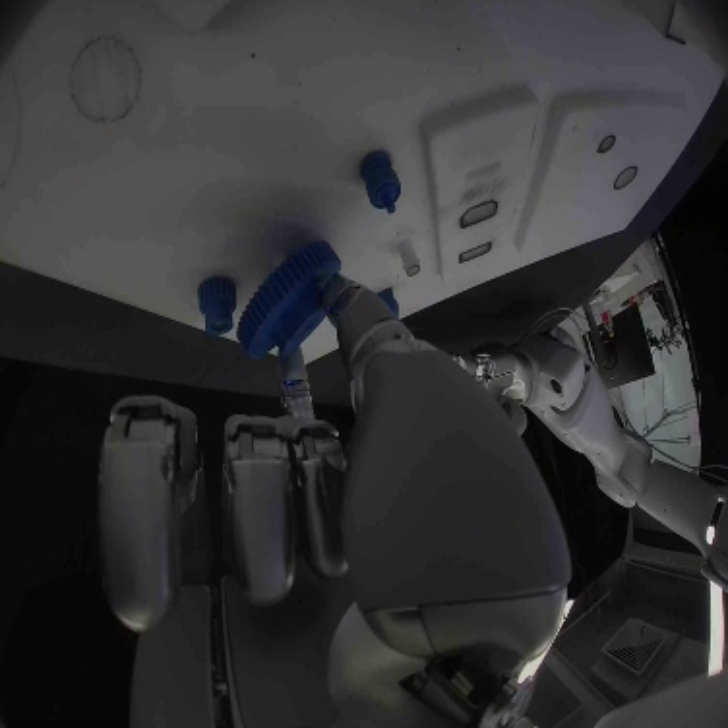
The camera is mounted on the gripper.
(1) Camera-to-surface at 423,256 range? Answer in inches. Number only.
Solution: 6.8
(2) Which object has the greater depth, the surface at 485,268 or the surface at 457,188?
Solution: surface at 485,268
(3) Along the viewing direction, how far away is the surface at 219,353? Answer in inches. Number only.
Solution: 8.2
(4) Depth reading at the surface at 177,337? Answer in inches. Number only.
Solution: 6.3
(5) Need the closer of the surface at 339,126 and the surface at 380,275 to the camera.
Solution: surface at 339,126
